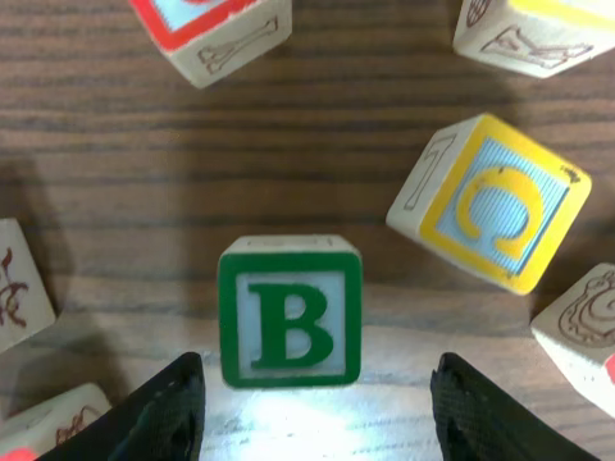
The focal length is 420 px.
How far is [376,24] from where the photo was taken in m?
0.112

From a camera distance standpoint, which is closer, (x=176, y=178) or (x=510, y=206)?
(x=510, y=206)

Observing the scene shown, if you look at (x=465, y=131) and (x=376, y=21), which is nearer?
(x=465, y=131)

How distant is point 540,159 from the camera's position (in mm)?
86

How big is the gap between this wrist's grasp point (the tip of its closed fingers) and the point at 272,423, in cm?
3.7

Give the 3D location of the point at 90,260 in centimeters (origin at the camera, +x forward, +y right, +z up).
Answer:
(11.5, -6.0, -0.8)

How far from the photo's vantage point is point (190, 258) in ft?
0.381

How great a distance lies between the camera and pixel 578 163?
11.8 centimetres

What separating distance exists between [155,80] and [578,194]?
0.348ft

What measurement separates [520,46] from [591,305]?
0.070m

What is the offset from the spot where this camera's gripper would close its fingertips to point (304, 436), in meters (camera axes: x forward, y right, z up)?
(0.027, -0.002, -0.027)

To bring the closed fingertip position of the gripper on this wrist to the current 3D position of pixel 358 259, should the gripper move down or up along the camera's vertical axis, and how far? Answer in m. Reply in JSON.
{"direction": "up", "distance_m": 0.028}

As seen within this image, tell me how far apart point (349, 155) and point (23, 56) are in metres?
0.089

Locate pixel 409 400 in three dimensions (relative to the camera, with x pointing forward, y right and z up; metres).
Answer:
(0.123, 0.030, -0.050)

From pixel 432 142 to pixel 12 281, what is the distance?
0.366 ft

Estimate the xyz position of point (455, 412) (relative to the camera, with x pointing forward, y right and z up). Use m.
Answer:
(0.074, 0.027, -0.033)

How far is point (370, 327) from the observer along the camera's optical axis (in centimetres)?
12.0

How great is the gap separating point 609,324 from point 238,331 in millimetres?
89

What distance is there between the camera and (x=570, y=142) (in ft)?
0.384

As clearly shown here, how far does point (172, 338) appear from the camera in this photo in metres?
0.118

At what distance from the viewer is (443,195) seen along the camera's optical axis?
3.42 inches

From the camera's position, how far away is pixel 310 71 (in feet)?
0.369

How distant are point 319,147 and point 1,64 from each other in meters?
0.086

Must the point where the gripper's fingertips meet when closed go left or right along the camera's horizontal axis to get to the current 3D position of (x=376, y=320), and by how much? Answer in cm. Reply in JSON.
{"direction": "right", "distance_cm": 1.9}

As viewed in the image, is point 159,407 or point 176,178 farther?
point 176,178
